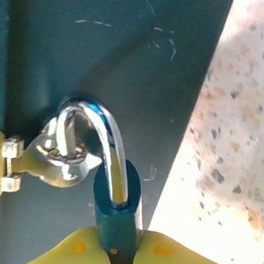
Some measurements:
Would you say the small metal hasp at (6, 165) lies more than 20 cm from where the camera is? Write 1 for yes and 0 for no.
0

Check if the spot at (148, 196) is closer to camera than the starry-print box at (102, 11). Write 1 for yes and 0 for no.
0

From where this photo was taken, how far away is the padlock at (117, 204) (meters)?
0.078 m

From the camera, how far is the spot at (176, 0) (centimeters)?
8.3 cm

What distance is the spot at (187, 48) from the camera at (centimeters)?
9.4 cm

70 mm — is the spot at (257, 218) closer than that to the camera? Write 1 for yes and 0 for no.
0

